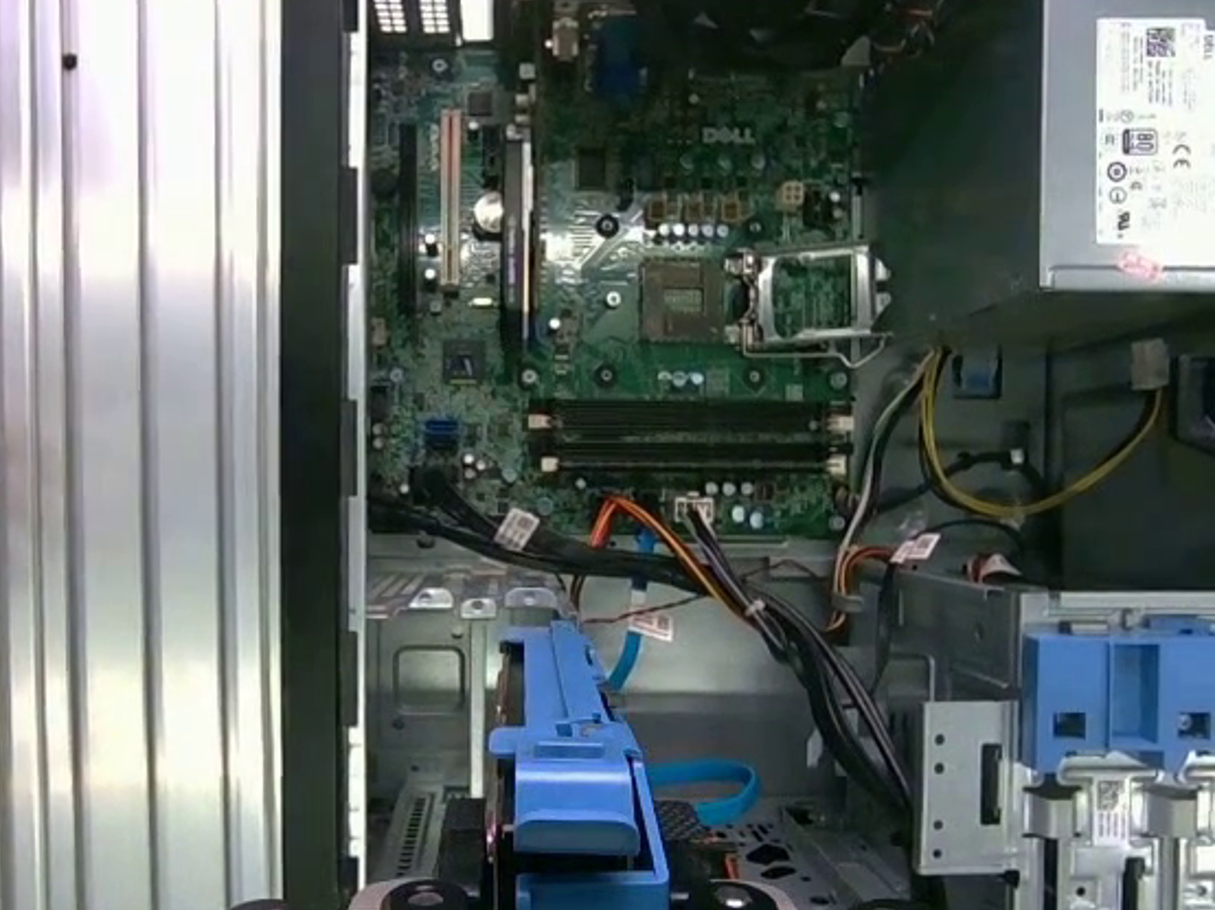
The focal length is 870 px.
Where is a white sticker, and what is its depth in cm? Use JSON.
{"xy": [1154, 62], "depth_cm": 29.8}
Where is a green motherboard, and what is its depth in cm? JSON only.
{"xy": [569, 351], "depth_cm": 43.8}
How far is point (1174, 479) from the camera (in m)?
0.36
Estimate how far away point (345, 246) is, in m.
0.28
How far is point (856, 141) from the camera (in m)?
0.44
